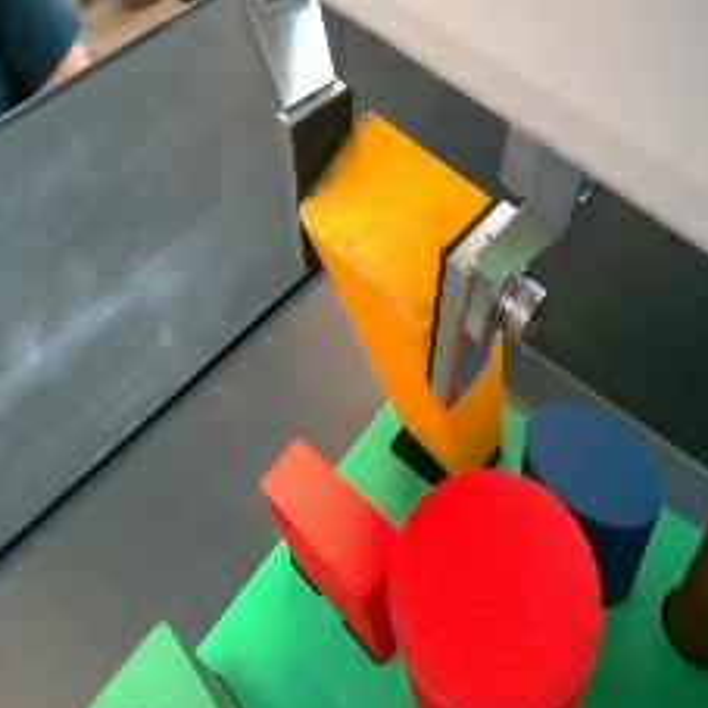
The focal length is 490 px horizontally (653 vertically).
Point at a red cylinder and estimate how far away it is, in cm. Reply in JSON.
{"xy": [497, 591], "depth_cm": 11.6}
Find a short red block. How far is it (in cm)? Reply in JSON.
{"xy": [335, 538], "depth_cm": 18.8}
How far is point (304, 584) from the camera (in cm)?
23.1
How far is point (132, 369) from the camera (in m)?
0.39
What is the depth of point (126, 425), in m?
0.38
